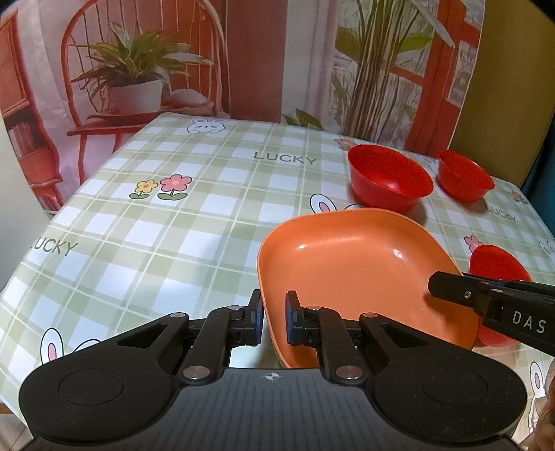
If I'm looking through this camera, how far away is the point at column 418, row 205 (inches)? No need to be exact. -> About 13 in.
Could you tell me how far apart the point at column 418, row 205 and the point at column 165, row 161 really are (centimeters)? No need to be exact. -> It's about 37 cm.
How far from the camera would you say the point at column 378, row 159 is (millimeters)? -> The depth is 331 mm.
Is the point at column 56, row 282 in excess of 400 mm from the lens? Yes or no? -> No.
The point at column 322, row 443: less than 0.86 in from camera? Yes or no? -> No.
